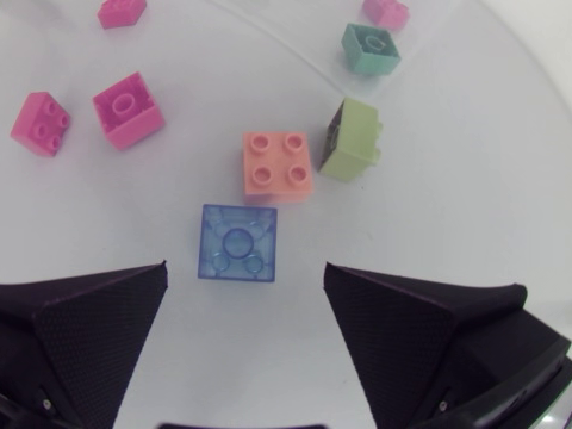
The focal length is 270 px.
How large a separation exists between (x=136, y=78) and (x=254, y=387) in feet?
0.583

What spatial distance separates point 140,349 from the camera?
0.073 meters

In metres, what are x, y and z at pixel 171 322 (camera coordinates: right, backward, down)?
(-0.055, -0.117, 0.054)

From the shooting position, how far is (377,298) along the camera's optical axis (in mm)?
72

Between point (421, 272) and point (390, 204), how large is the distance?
4.5cm

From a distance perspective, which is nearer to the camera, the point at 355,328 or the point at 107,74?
the point at 355,328

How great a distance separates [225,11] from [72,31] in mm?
145

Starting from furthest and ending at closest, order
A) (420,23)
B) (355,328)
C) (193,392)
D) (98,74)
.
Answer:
(420,23) → (98,74) → (193,392) → (355,328)

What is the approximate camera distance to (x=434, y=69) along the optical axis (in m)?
0.187

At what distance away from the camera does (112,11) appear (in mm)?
132

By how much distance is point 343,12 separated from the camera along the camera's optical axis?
0.184 m

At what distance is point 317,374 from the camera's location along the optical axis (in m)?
0.124

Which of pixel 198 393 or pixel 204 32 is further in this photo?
pixel 204 32

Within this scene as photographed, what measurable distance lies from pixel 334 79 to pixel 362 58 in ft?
0.083

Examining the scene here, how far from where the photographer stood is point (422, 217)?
152 mm

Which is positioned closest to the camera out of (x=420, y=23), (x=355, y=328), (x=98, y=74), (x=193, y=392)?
(x=355, y=328)

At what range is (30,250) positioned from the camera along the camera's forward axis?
0.107m

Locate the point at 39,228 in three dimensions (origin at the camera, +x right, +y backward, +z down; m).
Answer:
(-0.144, -0.111, 0.011)

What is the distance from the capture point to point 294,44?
16.5 centimetres

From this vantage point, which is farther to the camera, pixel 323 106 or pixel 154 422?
pixel 323 106

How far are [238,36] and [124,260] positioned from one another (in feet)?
0.539

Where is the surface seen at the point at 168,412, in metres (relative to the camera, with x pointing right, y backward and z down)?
(-0.057, -0.106, 0.107)

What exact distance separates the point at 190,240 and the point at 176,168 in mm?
39
